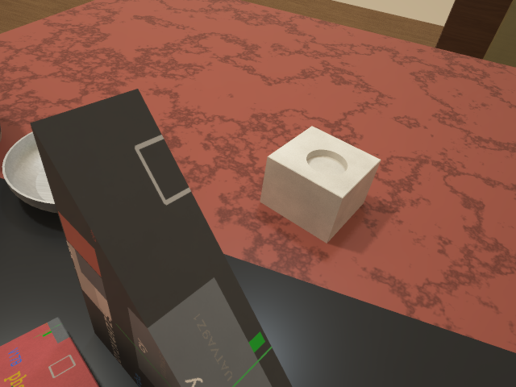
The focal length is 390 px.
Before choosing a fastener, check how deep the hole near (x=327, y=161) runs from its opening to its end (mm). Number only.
6
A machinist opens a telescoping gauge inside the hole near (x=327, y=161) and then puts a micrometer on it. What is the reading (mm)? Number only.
32
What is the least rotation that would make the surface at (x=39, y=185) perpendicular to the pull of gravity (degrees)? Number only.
2
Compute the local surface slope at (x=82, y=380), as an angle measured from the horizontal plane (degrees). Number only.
30
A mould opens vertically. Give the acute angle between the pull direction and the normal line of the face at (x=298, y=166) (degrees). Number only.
0
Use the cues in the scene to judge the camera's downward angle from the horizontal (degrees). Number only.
41
